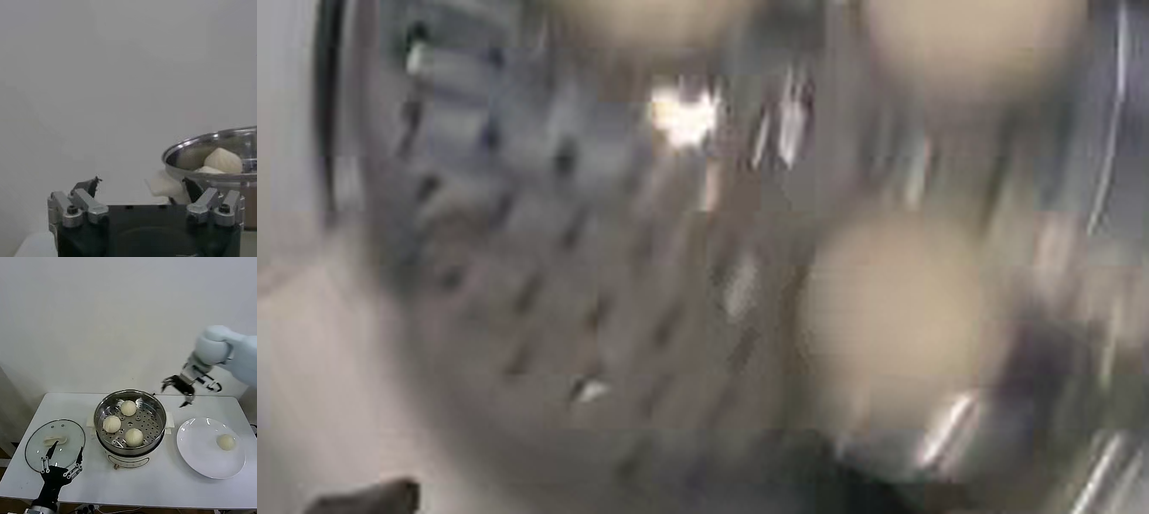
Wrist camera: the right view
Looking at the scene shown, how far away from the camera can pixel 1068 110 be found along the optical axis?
0.410 m

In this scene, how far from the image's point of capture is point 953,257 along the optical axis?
0.368 metres

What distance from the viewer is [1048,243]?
40.9 cm

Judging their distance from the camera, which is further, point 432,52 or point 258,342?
point 432,52

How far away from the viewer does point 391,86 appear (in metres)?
0.327

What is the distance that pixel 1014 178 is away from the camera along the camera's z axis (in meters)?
0.406

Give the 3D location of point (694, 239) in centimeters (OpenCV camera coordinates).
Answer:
(-0.4, -0.6, 37.1)

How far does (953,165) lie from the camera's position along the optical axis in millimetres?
396

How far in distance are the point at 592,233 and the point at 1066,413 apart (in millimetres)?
165

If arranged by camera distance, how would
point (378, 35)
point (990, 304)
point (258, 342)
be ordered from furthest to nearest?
point (990, 304) → point (378, 35) → point (258, 342)

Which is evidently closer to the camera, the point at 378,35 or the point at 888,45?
the point at 378,35

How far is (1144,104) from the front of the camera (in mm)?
407

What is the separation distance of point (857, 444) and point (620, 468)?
0.081 metres

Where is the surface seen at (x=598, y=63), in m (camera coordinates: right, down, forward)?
(-0.033, -0.061, 0.350)

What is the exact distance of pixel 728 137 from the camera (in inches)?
14.52

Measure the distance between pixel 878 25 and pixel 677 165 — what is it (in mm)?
79

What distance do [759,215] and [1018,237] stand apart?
9.5 cm

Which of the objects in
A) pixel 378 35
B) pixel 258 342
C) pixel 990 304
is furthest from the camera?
pixel 990 304

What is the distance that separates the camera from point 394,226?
1.095ft

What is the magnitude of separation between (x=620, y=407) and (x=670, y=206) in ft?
0.225

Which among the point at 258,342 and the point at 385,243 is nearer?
the point at 258,342

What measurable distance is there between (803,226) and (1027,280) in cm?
8.1

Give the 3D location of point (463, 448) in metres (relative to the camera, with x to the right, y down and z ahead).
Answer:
(-0.064, 0.051, 0.295)
